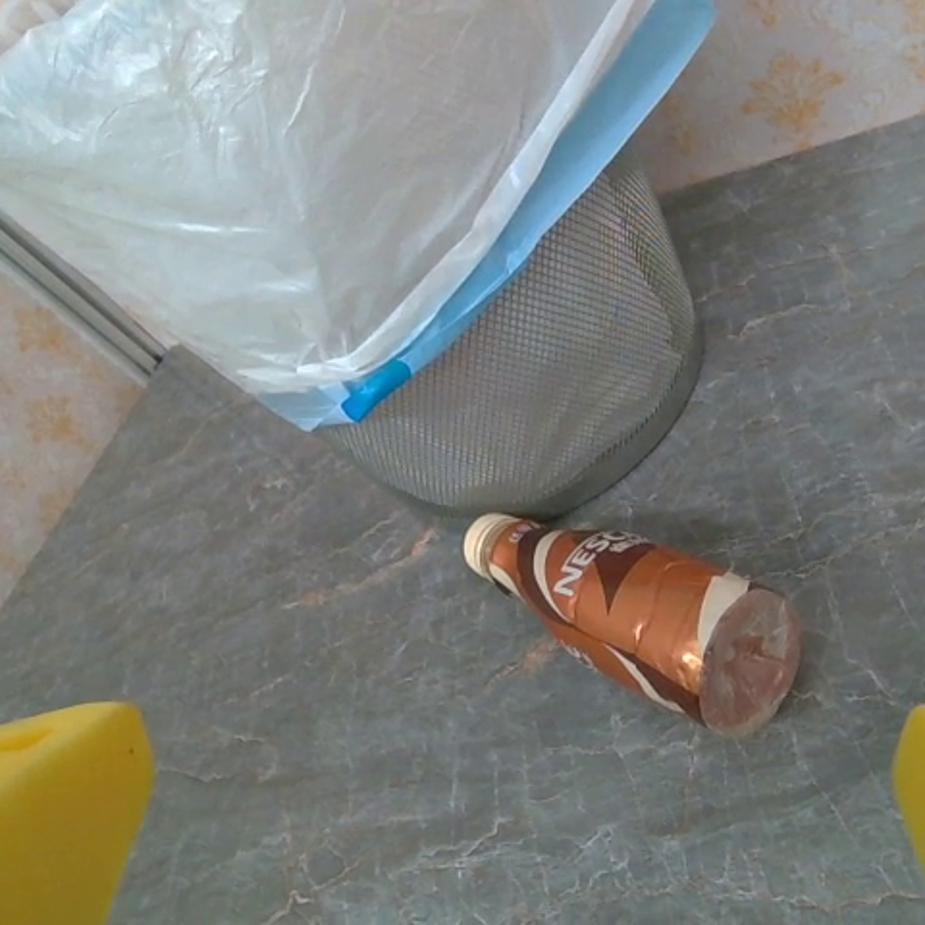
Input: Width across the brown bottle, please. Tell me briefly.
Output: 1.9 inches
